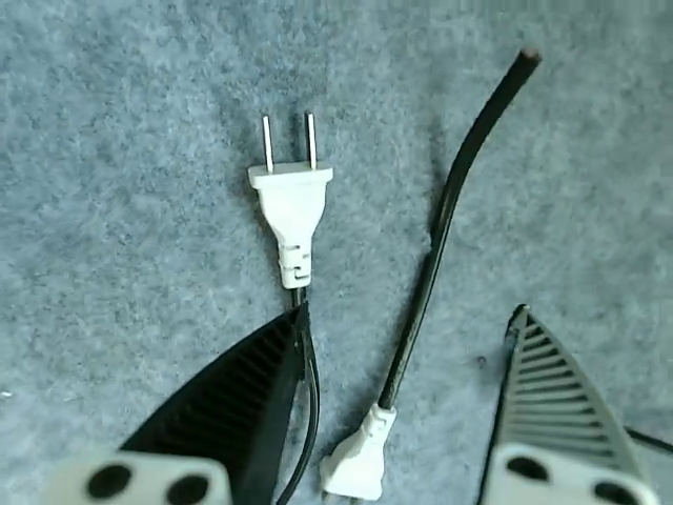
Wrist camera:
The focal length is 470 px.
Input: Ranking the point at (281, 242) and the point at (165, 382) by distance from the camera, which comes out farther? Answer in JSON.
Output: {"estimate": "point at (165, 382)"}
Input: Give an estimate of the distance between the point at (165, 382) and the point at (281, 242). Use millimetres. No need to be exact. Answer in JSON.
Output: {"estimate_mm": 71}
Input: Where along the depth axis is the point at (370, 351), counting from the camera in millimetres? No need to be exact. Answer in JSON.
Output: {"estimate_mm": 170}
Input: Say how far the point at (420, 179) is from the point at (163, 334). Use millimetres. No need to be exact. Answer in JSON.
Output: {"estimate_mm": 100}
Input: So how far away from us is the point at (163, 334) in this picture in millimetres? No need to be exact. Answer in JSON.
Output: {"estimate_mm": 162}
Input: What's the depth to the point at (9, 121) in millimetres? No need to be exact. Answer in JSON.
Output: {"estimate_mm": 134}
